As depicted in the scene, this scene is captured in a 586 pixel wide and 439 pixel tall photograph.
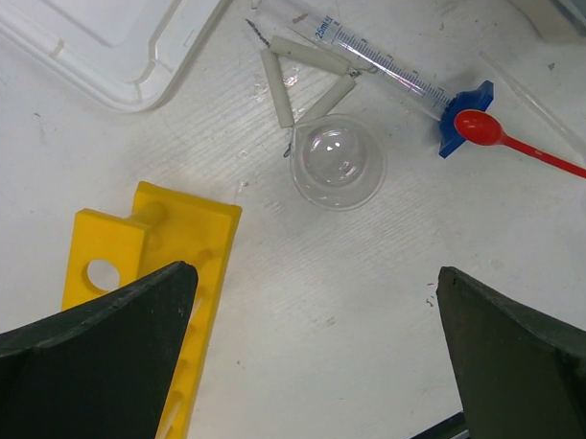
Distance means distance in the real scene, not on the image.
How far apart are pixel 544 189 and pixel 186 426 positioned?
0.361m

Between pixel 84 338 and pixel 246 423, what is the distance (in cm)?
32.4

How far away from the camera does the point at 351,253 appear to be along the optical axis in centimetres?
32.9

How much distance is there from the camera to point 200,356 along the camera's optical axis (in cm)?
34.8

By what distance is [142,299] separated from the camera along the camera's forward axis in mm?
112

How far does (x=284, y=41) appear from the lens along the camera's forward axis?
0.955 feet

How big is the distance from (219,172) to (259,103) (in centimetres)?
5.9

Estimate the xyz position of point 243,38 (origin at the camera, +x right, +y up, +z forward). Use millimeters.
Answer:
(-34, 127, 298)

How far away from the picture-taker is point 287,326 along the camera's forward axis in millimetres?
346

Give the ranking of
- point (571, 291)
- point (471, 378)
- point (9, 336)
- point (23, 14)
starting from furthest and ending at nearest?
point (571, 291) > point (23, 14) > point (471, 378) > point (9, 336)

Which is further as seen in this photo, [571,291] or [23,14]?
[571,291]

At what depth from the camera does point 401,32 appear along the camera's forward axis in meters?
0.289

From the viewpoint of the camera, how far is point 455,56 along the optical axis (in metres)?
0.290

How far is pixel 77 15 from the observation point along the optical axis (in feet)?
0.979

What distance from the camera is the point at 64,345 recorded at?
8.1 centimetres

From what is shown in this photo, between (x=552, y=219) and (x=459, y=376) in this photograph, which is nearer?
(x=459, y=376)

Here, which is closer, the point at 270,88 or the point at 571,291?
the point at 270,88

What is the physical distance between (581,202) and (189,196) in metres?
0.306

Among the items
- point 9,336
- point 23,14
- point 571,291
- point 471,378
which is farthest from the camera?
point 571,291

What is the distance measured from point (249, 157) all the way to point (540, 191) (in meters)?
0.226

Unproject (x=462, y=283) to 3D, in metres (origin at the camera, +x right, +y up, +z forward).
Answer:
(0.050, -0.019, 0.117)

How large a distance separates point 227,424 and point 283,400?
0.056 m

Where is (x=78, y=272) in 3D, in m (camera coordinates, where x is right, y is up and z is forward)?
(-0.122, -0.030, 0.246)
